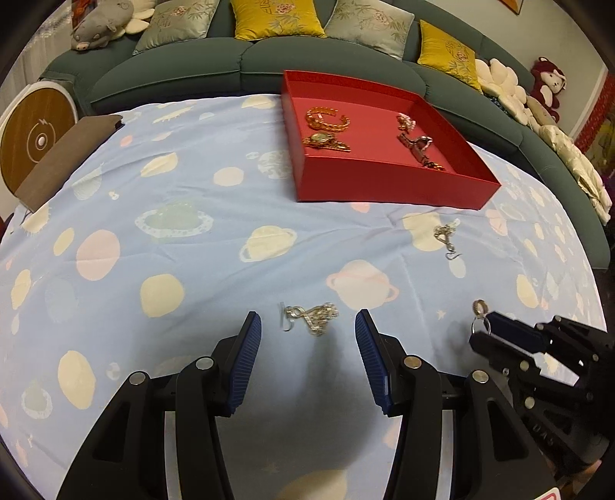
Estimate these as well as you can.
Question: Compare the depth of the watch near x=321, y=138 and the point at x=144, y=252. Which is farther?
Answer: the watch near x=321, y=138

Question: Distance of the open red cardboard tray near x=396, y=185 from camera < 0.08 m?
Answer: no

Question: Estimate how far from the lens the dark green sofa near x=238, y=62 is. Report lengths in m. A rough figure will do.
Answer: 0.59 m

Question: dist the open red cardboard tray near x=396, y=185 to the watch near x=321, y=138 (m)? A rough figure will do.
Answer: 0.10 m

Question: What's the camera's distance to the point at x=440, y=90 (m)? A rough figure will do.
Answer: 0.68 m

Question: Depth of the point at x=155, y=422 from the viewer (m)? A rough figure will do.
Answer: 0.05 m

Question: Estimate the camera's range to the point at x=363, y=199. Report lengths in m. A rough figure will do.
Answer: 0.21 m

